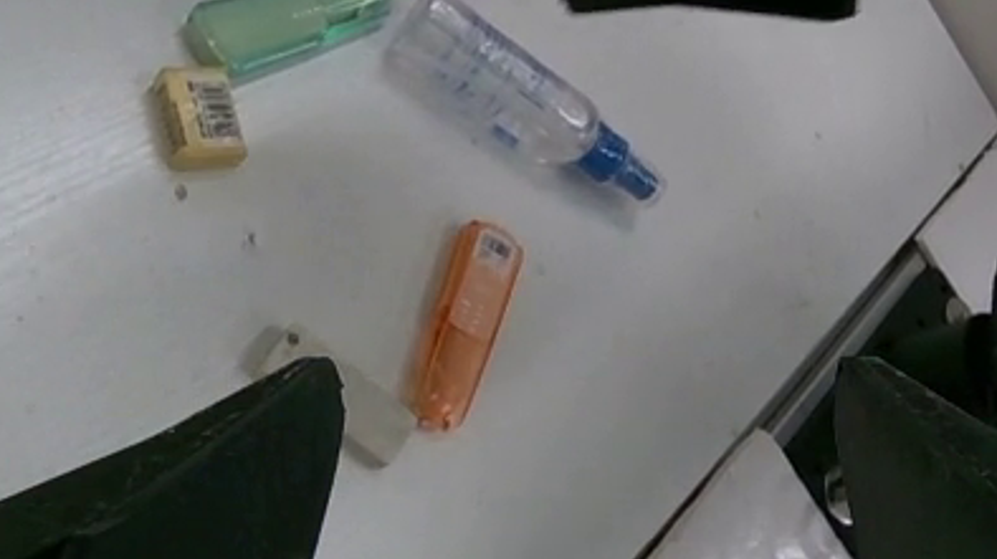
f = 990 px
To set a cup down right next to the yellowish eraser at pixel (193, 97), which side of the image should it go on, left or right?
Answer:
left
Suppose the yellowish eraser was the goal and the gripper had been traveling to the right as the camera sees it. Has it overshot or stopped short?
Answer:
overshot
